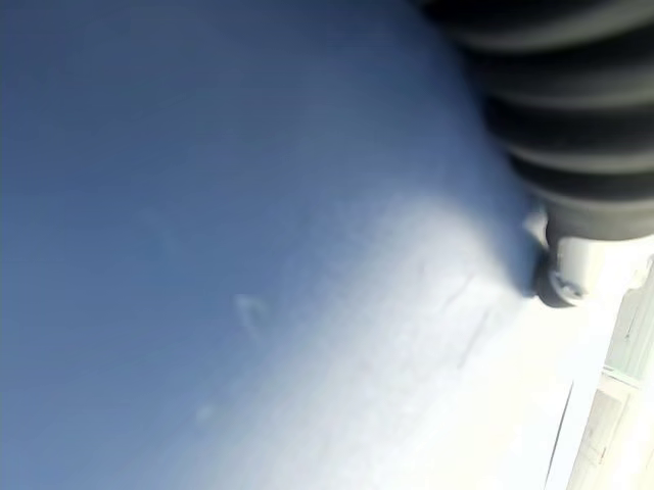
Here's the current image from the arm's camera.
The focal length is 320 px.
<question>I want the one farther from the camera, the spot at pixel (593, 123) or the spot at pixel (8, 294).</question>
<answer>spot at pixel (593, 123)</answer>
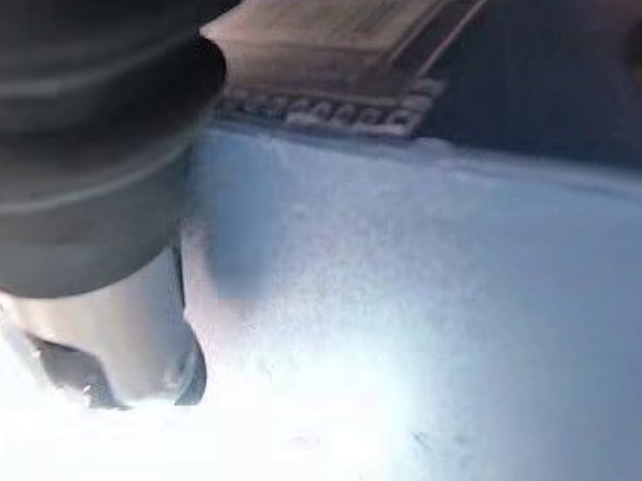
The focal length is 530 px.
<question>I want the one farther from the camera, the spot at pixel (62, 168) or the spot at pixel (609, 374).</question>
<answer>spot at pixel (609, 374)</answer>
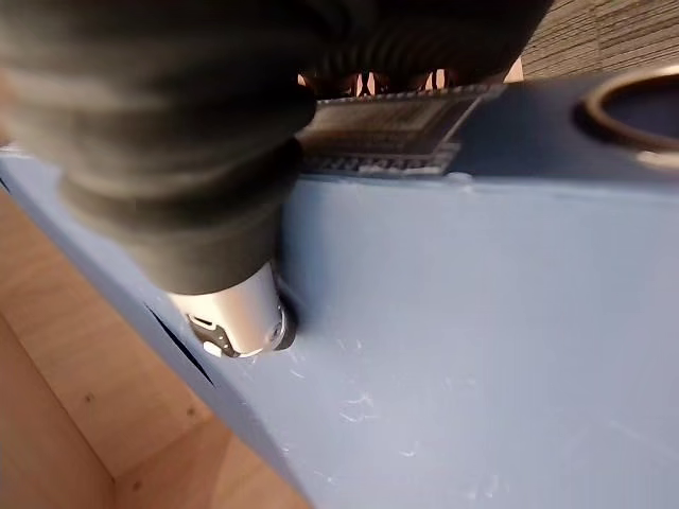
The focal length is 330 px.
<question>I want the one farther from the camera, the spot at pixel (404, 164) or the spot at pixel (320, 338).</question>
<answer>spot at pixel (320, 338)</answer>
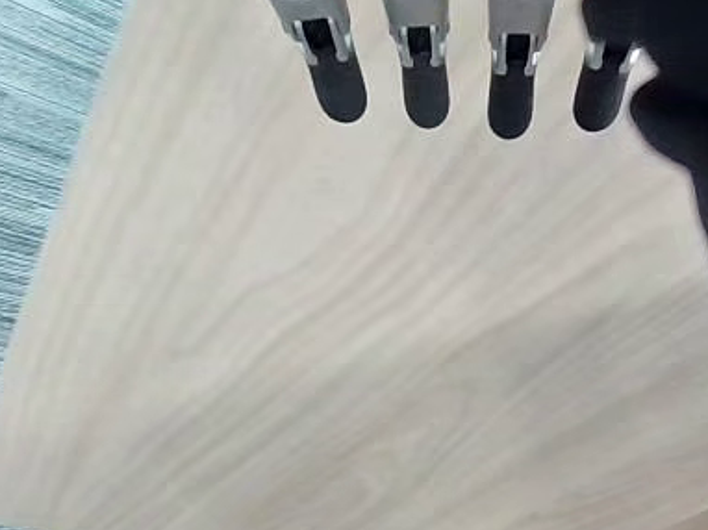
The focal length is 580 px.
<question>I want the one farther from the camera, the spot at pixel (28, 527) or the spot at pixel (36, 21).</question>
<answer>spot at pixel (36, 21)</answer>
